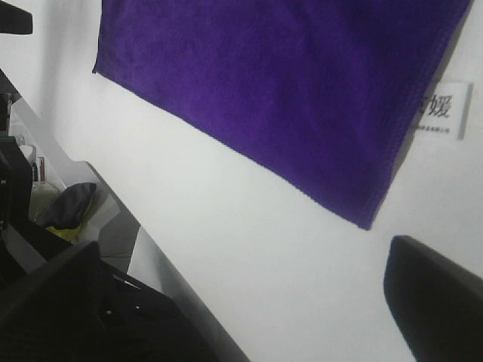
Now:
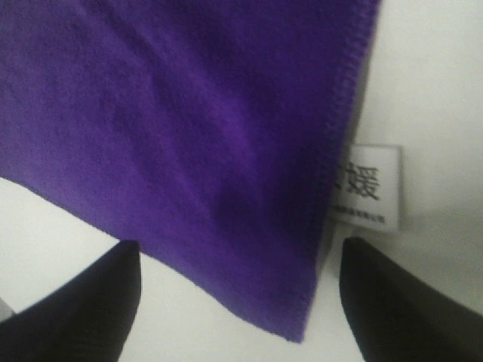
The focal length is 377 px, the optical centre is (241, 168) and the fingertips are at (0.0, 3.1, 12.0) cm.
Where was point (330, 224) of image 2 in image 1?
[410, 138]
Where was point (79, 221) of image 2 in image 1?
[217, 142]
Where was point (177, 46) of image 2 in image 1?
[330, 14]
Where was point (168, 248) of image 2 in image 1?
[282, 160]
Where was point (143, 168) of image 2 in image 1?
[279, 101]
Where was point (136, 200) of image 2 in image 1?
[267, 125]
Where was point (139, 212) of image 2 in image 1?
[267, 134]
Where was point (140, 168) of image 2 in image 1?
[277, 101]
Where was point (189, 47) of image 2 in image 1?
[340, 15]
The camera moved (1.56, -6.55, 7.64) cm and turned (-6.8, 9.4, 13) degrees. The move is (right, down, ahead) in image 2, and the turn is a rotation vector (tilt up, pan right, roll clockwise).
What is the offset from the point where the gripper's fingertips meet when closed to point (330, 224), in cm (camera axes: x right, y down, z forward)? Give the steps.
Same point in image 1: (410, 138)
Lens distortion: small
Corrected for the turn = (410, 138) rotated by (6.8, -9.4, -13) degrees = (328, 66)
Parallax in y = 66 - 224 = -158 px
Pixels from centre = 66 - 168 = -102 px
Depth = (focal length * move down - pixels from centre * move ahead) / parallax = (377 * (-6.55) - (-102) * 7.64) / (-158) = (-2469.35 - (-779.28)) / (-158) = -1690.07 / (-158) = 10.7 cm
Right of the camera = (x - centre x) * depth / focal length = (330 - 241) * 10.7 / 377 = 2.5 cm
Down from the camera = (y - centre y) * depth / focal length = (224 - 168) * 10.7 / 377 = 1.6 cm
From the fingertips = (right, down, depth) - fingertips = (2.5, 1.6, 10.7) - (0.0, 3.1, 12.0) = (2.5, -1.5, -1.3) cm
Is that point where the fingertips would close? no
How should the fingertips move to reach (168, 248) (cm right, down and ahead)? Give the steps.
Same point in image 1: (282, 160)
Lens distortion: small
Corrected for the turn = (282, 160) rotated by (6.8, -9.4, -13) degrees = (213, 113)
Parallax in y = 113 - 248 = -135 px
Pixels from centre = 113 - 168 = -55 px
Depth = (focal length * move down - pixels from centre * move ahead) / parallax = (377 * (-6.55) - (-55) * 7.64) / (-135) = (-2469.35 - (-420.2)) / (-135) = -2049.15 / (-135) = 15.2 cm
Right of the camera = (x - centre x) * depth / focal length = (168 - 241) * 15.2 / 377 = -2.9 cm
Down from the camera = (y - centre y) * depth / focal length = (248 - 168) * 15.2 / 377 = 3.2 cm
From the fingertips = (right, down, depth) - fingertips = (-2.9, 3.2, 15.2) - (0.0, 3.1, 12.0) = (-2.9, 0.1, 3.2) cm
Is that point where the fingertips would close? no
